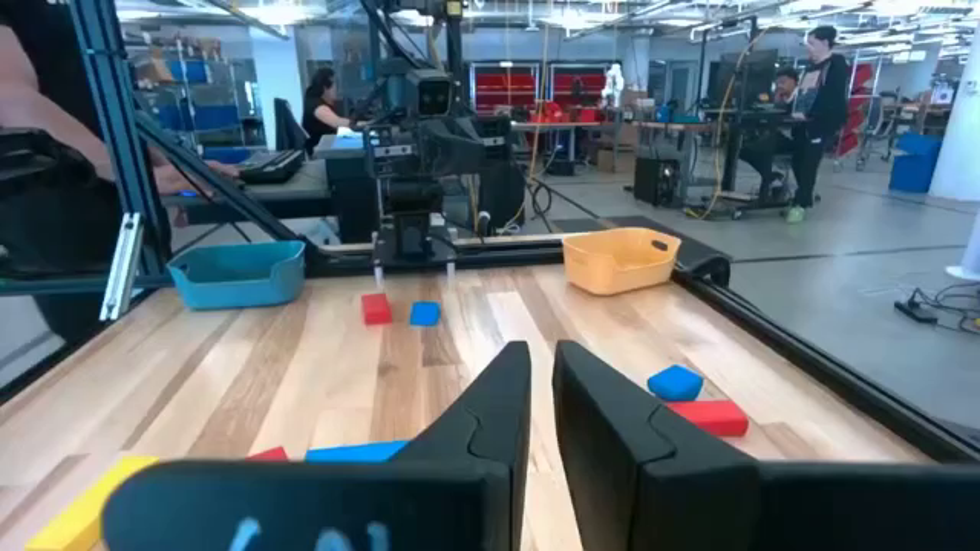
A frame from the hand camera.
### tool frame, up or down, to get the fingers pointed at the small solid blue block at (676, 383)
down

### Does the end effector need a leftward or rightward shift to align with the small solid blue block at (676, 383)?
right

